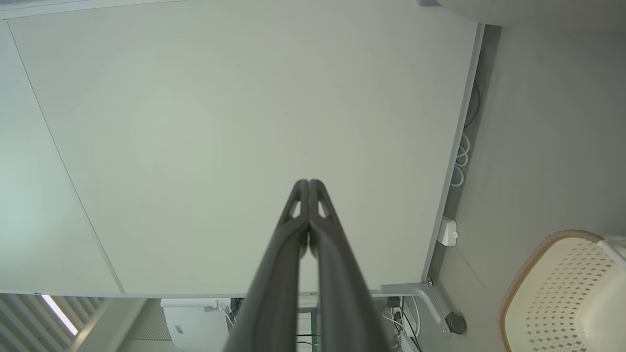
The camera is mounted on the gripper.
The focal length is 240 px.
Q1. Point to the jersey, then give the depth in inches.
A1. I can't find the jersey in this picture.

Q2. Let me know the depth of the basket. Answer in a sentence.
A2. Along the camera's viewing axis, the basket is 15.1 inches out.

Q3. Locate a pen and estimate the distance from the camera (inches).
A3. This photo doesn't show any pen.

